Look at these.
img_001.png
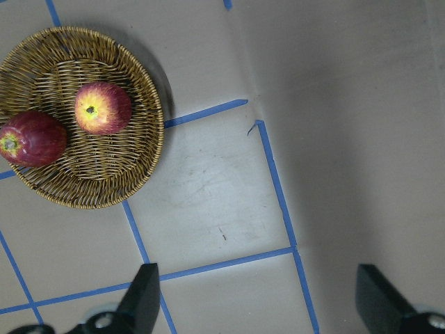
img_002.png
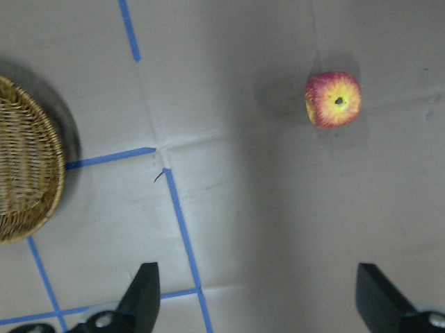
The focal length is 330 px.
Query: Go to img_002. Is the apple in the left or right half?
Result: right
